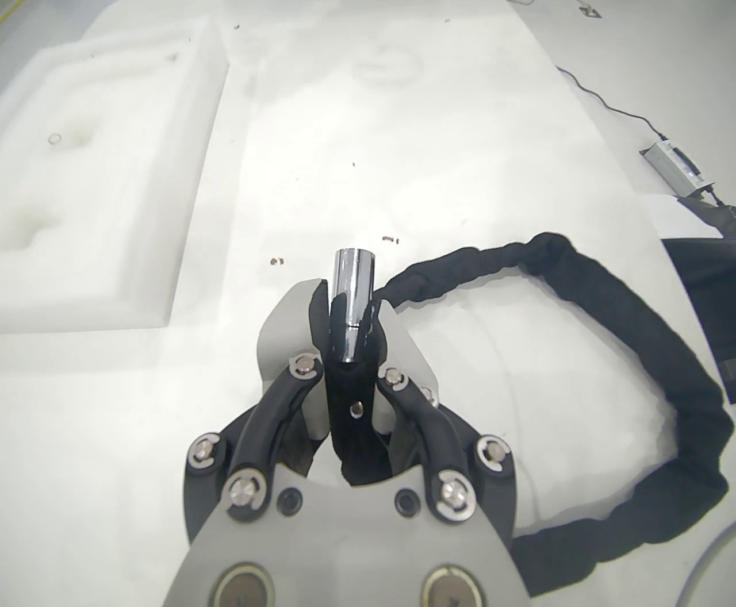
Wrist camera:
Q: How distant is the chrome cylinder seen at (351, 286) from the surface at (488, 407)? Measure in cm. Reply in plain English.
A: The surface at (488, 407) and the chrome cylinder seen at (351, 286) are 10.4 centimeters apart.
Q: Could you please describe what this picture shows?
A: A two-fingered robotic gripper holds a shiny metal cylinder above a white surface, with a thick black sleeved cable looping to the right and a white foam block on the left.
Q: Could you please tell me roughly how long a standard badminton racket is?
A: About 67 cm.
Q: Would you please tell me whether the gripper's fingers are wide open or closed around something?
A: Closed around something.
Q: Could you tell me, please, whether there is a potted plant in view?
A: No, there isn't.
